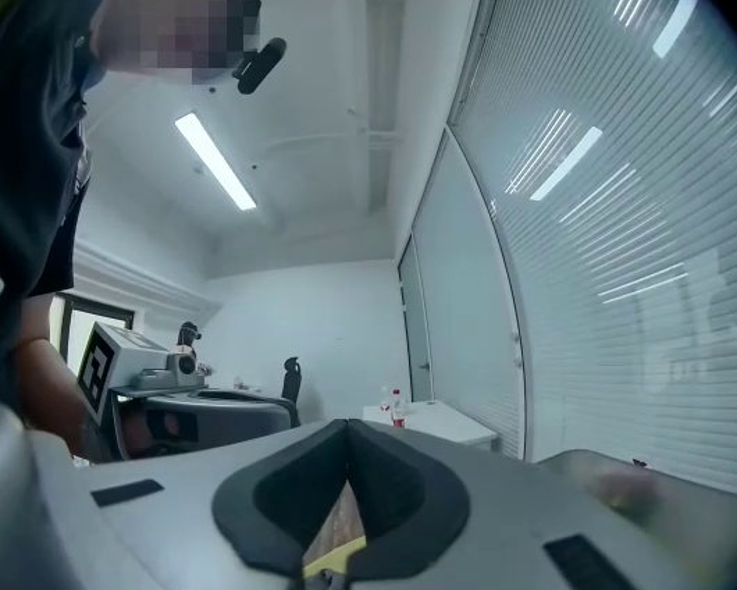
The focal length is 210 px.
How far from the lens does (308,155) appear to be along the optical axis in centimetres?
224.1

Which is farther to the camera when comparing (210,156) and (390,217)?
(390,217)

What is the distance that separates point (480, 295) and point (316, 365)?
2.194 metres

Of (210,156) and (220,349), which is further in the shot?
(220,349)

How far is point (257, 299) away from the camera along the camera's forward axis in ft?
9.192

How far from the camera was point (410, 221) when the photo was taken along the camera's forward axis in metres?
2.039

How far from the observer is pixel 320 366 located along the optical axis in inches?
100.94

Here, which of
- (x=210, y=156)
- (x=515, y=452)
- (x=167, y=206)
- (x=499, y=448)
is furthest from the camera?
(x=167, y=206)

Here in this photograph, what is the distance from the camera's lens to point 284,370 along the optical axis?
252.6 centimetres

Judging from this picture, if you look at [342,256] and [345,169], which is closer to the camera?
[345,169]

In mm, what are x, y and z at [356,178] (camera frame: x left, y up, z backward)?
(131, 1508, -2573)

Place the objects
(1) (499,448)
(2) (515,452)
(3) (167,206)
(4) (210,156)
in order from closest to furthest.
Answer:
(2) (515,452), (1) (499,448), (4) (210,156), (3) (167,206)

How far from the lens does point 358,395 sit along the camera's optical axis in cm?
247.4

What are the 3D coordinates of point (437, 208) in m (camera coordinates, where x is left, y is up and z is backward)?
(-0.489, 0.616, -1.430)

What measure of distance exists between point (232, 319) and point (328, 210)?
2240 millimetres

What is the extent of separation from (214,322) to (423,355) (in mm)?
2955

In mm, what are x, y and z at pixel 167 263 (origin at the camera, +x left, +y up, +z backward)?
(2654, 486, -2096)

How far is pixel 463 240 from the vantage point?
3.698ft

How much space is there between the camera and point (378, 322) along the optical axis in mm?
2750

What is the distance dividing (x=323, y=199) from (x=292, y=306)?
165.8cm

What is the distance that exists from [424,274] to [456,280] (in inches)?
23.49

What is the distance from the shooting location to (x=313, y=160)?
2331mm

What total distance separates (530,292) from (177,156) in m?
3.290
